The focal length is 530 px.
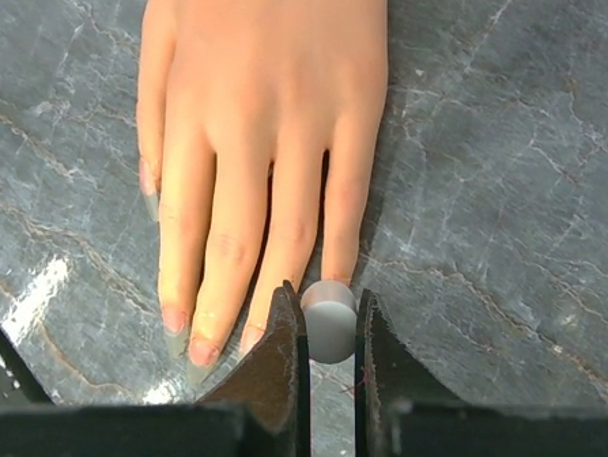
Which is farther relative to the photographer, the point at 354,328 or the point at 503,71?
the point at 503,71

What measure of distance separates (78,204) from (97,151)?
0.023 meters

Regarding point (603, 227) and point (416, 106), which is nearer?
point (603, 227)

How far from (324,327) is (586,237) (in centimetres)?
8.7

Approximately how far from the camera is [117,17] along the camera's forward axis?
21.7 cm

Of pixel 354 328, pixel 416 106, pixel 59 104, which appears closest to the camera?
pixel 354 328

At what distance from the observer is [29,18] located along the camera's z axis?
0.769 feet

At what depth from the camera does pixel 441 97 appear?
0.168m

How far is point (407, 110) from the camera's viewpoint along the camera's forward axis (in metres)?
0.173

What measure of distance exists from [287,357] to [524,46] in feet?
0.401

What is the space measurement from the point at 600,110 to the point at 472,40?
1.76 inches

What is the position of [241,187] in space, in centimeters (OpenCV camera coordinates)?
(-1.9, -1.3, 16.9)

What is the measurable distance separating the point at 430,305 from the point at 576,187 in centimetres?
5.8

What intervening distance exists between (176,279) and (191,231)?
20 millimetres

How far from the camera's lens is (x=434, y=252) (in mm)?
169

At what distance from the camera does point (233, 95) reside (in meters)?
0.158

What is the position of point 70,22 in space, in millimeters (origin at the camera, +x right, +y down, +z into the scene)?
(-96, -85, 226)

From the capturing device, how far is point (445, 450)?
33 millimetres

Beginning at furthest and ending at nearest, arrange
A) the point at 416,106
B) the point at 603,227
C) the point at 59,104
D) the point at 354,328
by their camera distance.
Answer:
the point at 59,104
the point at 416,106
the point at 603,227
the point at 354,328

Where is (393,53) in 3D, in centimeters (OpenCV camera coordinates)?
(3.0, -5.8, 17.4)

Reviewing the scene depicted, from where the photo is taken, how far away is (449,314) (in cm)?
16.8

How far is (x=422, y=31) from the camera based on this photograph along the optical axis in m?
0.171

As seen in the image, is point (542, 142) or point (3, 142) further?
point (3, 142)
